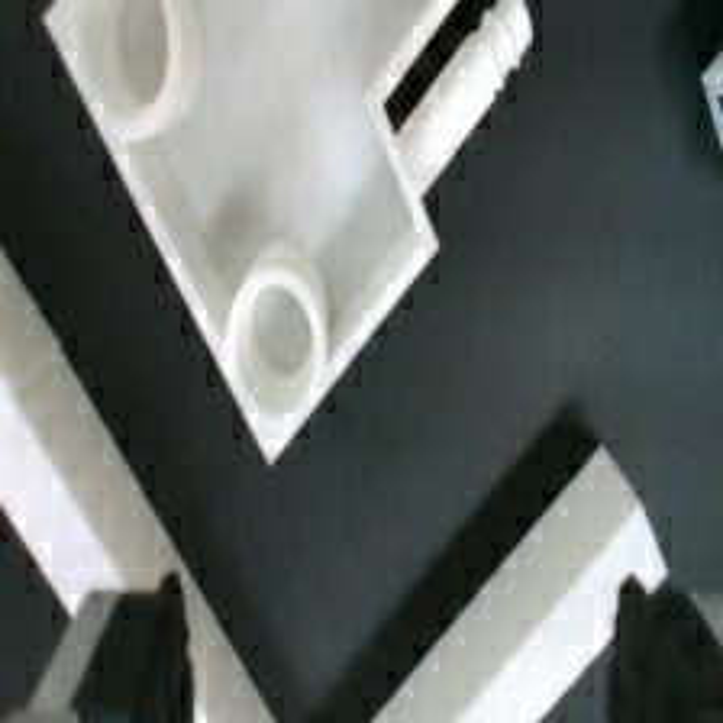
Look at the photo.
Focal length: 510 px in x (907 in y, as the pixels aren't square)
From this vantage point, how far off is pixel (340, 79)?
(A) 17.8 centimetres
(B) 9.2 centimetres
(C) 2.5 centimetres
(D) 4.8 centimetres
(A)
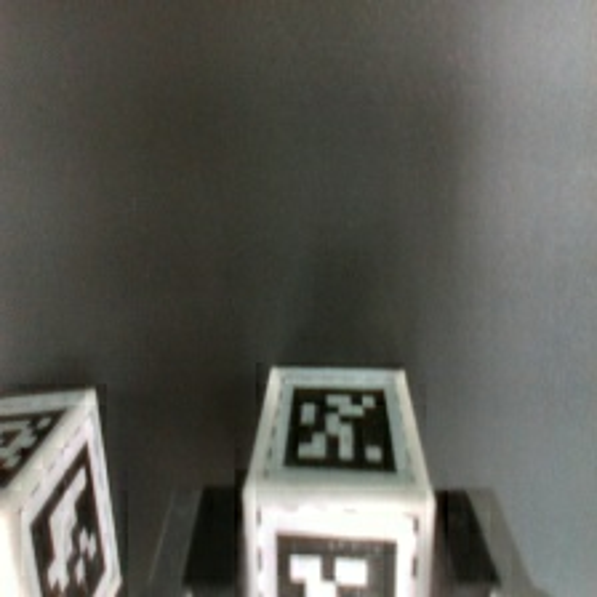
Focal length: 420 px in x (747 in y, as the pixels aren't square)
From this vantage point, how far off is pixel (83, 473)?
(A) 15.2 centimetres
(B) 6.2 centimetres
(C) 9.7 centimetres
(C)
